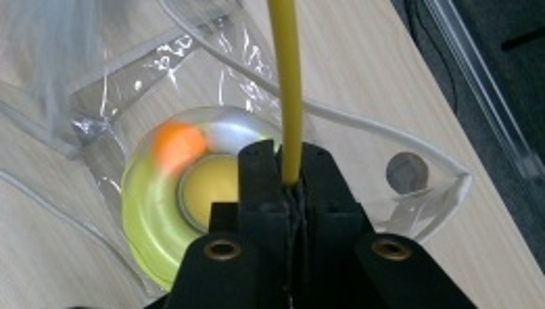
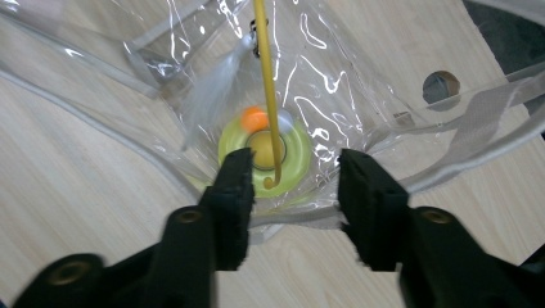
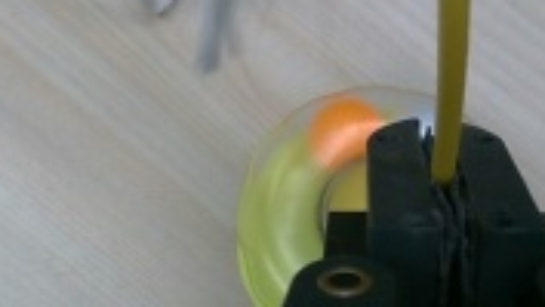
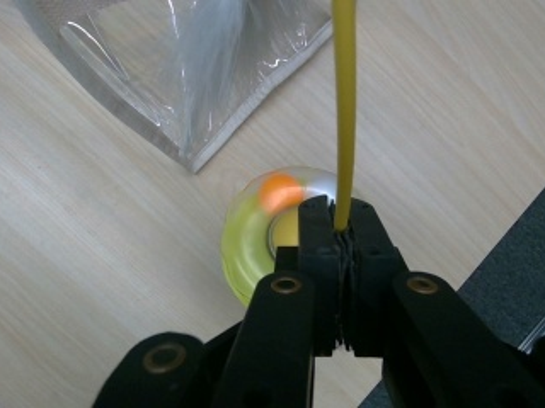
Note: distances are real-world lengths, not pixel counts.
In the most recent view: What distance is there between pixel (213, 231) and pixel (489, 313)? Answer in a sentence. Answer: The direct distance between pixel (213, 231) and pixel (489, 313) works out to 949mm.
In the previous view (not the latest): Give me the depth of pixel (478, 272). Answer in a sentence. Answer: Pixel (478, 272) appears at a camera distance of 79mm.
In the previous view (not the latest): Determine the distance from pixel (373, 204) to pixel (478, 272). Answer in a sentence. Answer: The vector from pixel (373, 204) to pixel (478, 272) has a length of 17mm.
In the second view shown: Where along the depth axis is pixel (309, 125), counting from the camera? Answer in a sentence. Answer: The z-distance from the camera to pixel (309, 125) is 311mm.
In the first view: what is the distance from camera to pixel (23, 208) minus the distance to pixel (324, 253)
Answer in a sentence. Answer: Behind pixel (324, 253), at a greater camera distance, sits pixel (23, 208), by 289mm.
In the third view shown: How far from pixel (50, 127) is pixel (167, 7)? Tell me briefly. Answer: Straight-line distance, pixel (167, 7) to pixel (50, 127): 69mm.
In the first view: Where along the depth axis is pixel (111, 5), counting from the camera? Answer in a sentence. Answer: Pixel (111, 5) lies at roughly 402mm from the camera.
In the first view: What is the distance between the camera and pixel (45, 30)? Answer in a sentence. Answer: Along the camera's viewing axis, pixel (45, 30) is 383mm out.
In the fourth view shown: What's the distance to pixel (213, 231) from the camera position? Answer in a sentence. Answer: From where the picture was taken, pixel (213, 231) is about 317mm away.
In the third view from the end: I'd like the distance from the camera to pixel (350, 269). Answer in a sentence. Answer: The z-distance from the camera to pixel (350, 269) is 327mm.
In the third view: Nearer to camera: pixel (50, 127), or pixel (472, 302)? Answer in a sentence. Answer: Checking pixel (50, 127) against pixel (472, 302), the one with less depth is pixel (472, 302).
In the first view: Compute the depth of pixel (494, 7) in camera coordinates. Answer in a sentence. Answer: In camera coordinates, pixel (494, 7) has a depth of 1293mm.
